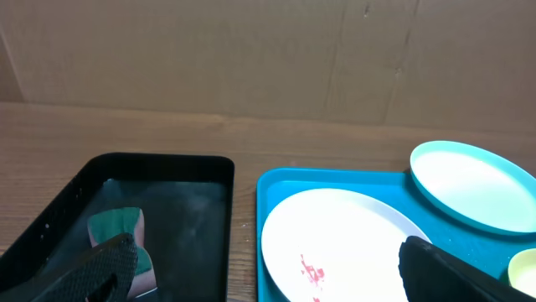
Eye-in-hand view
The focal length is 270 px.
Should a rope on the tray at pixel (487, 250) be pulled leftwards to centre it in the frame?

yes

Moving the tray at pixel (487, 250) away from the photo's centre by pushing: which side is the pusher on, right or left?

left

